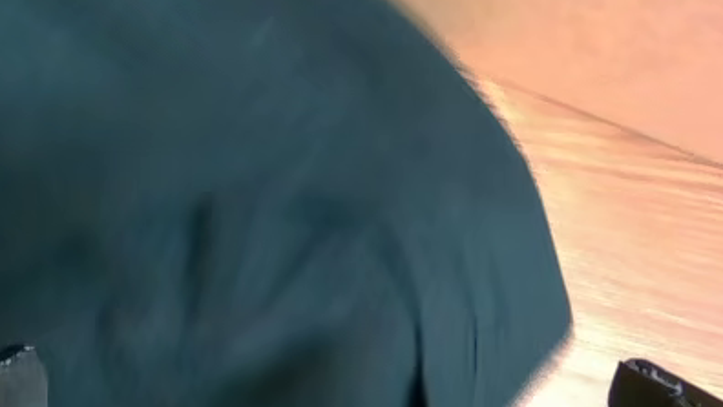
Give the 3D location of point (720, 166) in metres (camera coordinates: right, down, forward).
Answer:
(0.258, -0.027, 0.438)

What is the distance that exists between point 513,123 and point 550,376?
15.2 cm

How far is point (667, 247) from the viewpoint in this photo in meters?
0.40

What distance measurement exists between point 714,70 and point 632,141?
0.302ft

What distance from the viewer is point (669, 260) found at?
397 mm

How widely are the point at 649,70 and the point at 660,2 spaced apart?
0.206 feet

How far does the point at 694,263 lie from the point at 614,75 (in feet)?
0.48

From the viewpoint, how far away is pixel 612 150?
403mm

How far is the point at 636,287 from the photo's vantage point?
0.38 metres

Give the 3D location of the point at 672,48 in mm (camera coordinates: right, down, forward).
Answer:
(163, -82, 314)

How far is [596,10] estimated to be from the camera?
0.966 ft

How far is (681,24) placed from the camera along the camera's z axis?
294 millimetres

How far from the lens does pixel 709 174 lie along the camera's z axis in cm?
43.2

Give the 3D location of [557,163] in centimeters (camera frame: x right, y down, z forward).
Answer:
(12.4, -2.6, 38.3)

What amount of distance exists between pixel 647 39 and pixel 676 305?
17.7 cm

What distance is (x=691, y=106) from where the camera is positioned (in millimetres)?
368

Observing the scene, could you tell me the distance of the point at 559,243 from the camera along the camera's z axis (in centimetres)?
36.8
